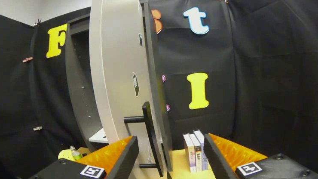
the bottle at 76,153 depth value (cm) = 66
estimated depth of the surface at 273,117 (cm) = 65
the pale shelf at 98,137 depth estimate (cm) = 59
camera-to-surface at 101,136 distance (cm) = 60
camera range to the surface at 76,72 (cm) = 55
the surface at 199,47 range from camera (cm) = 96
